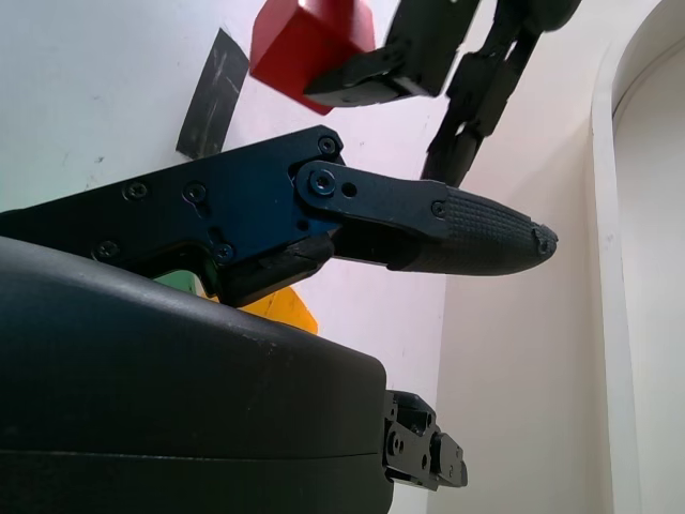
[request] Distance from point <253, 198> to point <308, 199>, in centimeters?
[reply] about 1.1 centimeters
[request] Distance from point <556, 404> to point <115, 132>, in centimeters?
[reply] about 70.8 centimeters
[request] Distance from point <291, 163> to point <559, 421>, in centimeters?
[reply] about 71.9 centimeters
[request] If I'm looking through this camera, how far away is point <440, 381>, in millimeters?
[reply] about 713 millimeters
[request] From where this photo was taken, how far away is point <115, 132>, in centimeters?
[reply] about 17.7 centimeters
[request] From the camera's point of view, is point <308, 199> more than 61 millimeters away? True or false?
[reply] true
